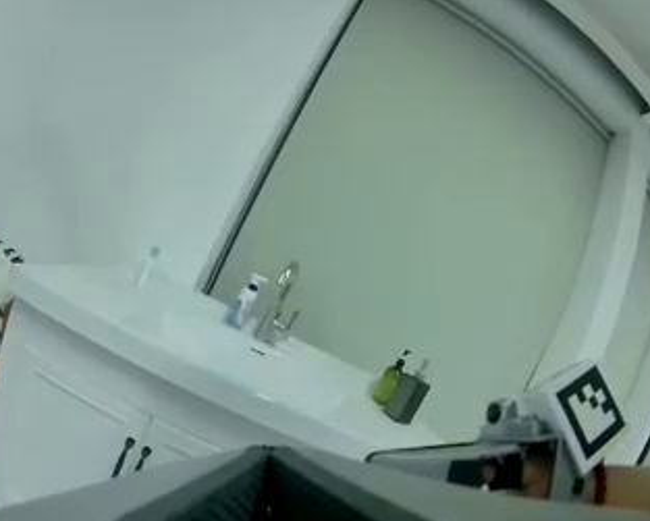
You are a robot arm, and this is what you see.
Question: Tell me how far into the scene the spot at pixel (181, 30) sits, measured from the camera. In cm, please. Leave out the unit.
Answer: 95.6

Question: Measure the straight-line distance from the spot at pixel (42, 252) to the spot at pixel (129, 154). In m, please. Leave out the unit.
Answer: 0.473

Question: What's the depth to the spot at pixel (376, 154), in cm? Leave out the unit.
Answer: 124.7

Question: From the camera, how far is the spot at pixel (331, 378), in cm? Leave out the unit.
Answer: 93.7

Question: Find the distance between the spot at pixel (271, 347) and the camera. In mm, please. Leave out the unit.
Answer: 889

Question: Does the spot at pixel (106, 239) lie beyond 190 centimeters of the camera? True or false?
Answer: false

